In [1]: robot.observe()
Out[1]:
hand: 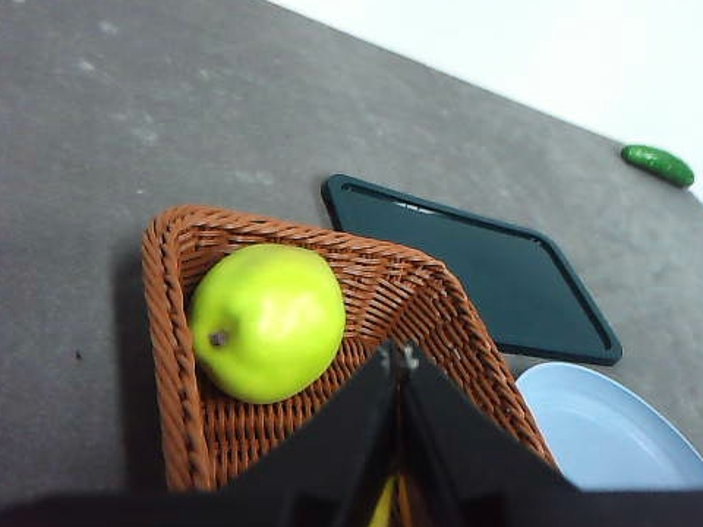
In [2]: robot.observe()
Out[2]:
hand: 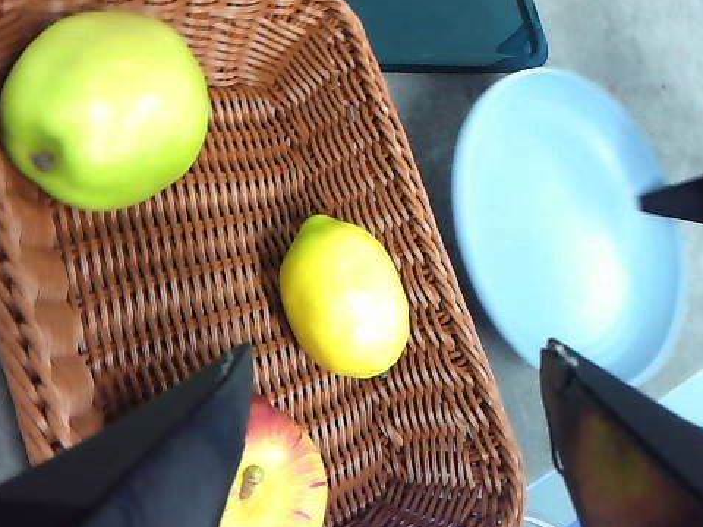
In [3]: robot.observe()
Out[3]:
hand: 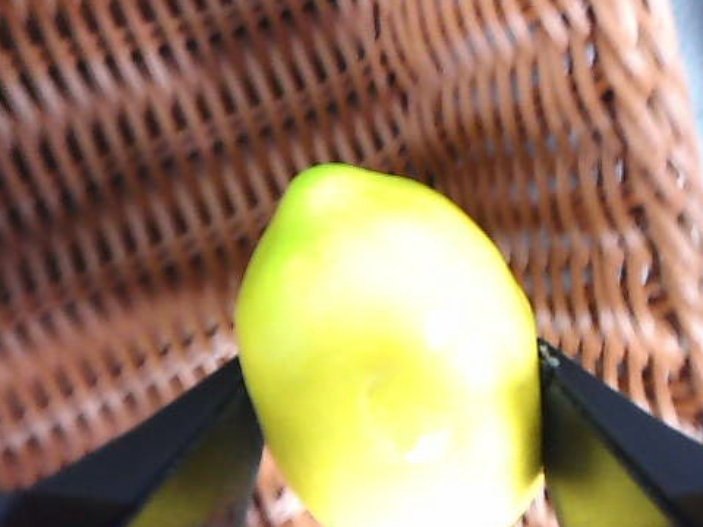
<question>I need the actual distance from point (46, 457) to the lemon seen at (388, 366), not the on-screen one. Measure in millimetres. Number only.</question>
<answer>47</answer>
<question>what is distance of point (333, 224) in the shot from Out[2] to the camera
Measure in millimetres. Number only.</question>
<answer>310</answer>
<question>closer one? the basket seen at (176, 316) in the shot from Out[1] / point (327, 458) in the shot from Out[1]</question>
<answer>point (327, 458) in the shot from Out[1]</answer>
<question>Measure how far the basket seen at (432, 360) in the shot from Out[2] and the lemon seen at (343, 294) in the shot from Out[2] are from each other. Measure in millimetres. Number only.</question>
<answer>68</answer>
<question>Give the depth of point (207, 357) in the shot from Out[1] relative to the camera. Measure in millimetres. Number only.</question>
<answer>297</answer>
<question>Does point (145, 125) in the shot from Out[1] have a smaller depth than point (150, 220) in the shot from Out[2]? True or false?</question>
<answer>False.</answer>
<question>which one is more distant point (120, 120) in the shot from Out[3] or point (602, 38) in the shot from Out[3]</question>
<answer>point (120, 120) in the shot from Out[3]</answer>
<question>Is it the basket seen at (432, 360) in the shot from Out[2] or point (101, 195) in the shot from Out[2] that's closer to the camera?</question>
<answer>point (101, 195) in the shot from Out[2]</answer>
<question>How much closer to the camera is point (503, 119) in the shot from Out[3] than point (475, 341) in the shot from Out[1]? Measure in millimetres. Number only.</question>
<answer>251</answer>
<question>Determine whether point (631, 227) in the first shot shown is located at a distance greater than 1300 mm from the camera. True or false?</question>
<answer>False.</answer>
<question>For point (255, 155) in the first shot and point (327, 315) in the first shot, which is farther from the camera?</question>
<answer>point (255, 155) in the first shot</answer>
